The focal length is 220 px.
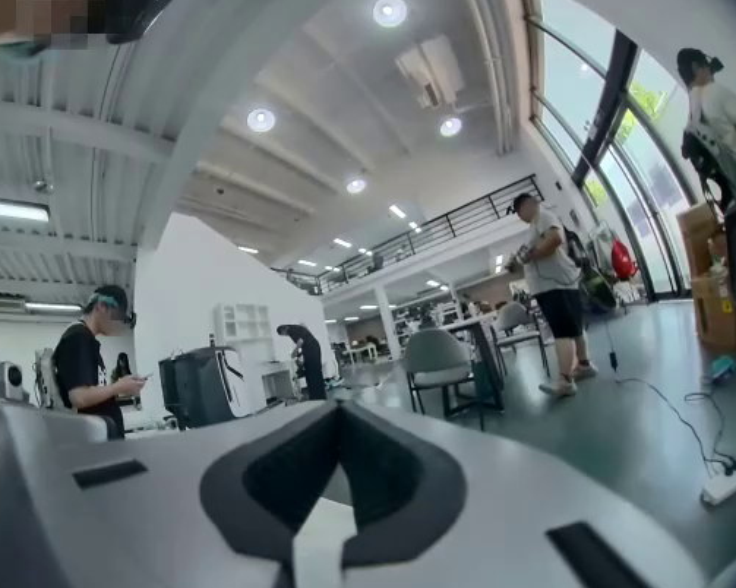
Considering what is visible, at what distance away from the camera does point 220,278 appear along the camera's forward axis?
3396 mm

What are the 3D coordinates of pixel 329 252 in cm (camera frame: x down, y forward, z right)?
(-190.9, 981.5, -172.0)

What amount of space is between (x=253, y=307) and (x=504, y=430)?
13.159ft

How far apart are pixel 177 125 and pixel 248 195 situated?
603.7 centimetres

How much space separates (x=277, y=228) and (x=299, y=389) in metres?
7.034

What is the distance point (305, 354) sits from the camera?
3023 millimetres

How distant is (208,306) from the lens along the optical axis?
3012 millimetres

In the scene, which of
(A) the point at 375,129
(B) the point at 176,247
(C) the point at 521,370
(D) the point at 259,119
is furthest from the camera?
(A) the point at 375,129

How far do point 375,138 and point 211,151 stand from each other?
15.143 feet

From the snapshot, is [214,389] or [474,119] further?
[474,119]

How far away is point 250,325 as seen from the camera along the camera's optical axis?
11.808 feet

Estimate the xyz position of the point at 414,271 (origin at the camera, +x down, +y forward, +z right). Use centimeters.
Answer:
(-65.0, 630.0, 135.3)

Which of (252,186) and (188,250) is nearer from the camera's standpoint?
(188,250)

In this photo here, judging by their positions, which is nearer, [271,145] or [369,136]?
[271,145]

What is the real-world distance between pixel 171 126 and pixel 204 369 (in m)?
2.264

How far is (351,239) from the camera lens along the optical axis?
916.2 centimetres

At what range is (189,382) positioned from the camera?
178.8 centimetres

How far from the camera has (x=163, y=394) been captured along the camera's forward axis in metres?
1.791

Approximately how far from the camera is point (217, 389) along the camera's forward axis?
189.1 centimetres

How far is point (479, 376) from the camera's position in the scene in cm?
184.6

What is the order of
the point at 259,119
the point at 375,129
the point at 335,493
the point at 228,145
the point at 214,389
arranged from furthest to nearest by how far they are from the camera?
1. the point at 375,129
2. the point at 228,145
3. the point at 259,119
4. the point at 214,389
5. the point at 335,493

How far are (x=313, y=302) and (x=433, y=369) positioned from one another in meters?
4.648

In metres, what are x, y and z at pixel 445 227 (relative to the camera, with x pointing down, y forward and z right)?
(-1.881, 6.020, 2.223)
